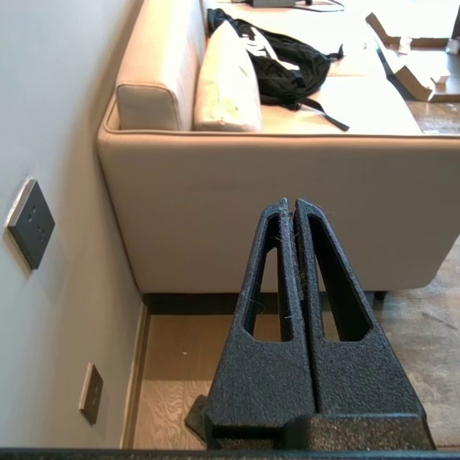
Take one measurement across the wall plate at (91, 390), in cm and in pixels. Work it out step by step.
Real span: about 8.7 cm
Edges: (86, 418), (96, 368)
Apparent span = sqrt((96 - 86)^2 + (418 - 368)^2) = 51 px
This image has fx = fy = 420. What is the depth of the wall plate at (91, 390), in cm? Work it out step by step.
Depth = focal length * real span / apparent span = 420 * 8.7 / 51 = 71.6 cm
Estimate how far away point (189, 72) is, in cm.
95.7
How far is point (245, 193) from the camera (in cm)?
89.8
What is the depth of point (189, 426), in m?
1.071
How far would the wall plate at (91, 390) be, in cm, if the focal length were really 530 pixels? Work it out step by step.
Depth = focal length * real span / apparent span = 530 * 8.7 / 51 = 90.4 cm
